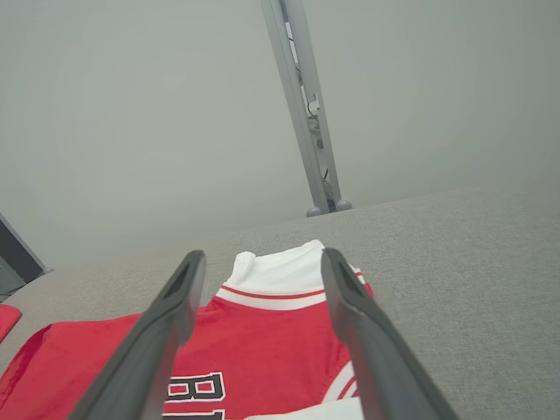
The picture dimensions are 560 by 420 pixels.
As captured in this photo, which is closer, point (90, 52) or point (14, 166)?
point (90, 52)

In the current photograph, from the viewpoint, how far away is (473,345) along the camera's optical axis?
20.1cm

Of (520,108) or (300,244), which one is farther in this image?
(520,108)

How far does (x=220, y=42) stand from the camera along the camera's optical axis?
58.7 cm

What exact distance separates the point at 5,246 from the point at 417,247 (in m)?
1.800

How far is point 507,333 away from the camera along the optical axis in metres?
0.202

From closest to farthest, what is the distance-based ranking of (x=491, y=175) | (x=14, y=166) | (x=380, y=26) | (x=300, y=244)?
1. (x=300, y=244)
2. (x=380, y=26)
3. (x=491, y=175)
4. (x=14, y=166)

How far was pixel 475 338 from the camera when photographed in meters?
0.205

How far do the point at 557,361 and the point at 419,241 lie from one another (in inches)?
6.15

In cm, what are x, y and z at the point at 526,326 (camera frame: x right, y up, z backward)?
(17.5, -8.3, -20.3)

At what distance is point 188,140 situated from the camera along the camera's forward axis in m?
0.676

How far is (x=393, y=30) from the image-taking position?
0.550 meters

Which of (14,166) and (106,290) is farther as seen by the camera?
(14,166)

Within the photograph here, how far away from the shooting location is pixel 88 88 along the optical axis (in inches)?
25.17

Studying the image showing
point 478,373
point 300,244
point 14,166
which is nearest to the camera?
point 478,373

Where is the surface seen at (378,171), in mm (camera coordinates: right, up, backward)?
(220, 85, -671)

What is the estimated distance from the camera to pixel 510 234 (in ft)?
0.956

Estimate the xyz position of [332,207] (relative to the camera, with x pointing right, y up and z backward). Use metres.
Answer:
(0.131, 0.006, -0.732)

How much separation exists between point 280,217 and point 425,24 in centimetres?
47.6

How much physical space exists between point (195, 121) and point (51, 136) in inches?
15.12

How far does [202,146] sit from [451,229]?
0.540 metres

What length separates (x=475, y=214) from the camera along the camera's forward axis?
340mm

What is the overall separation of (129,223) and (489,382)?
32.77 inches
